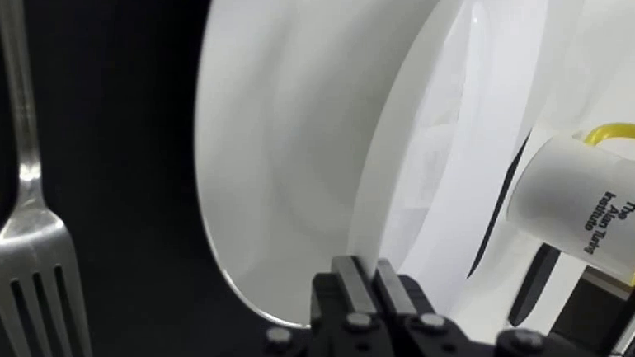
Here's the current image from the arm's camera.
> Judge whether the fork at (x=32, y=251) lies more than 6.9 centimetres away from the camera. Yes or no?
yes
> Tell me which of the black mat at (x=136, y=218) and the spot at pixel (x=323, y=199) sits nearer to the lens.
the black mat at (x=136, y=218)
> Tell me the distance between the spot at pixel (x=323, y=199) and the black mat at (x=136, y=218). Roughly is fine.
9 centimetres
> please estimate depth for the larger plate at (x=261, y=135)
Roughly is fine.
19 centimetres
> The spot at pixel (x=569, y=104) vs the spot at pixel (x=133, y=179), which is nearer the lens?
the spot at pixel (x=133, y=179)
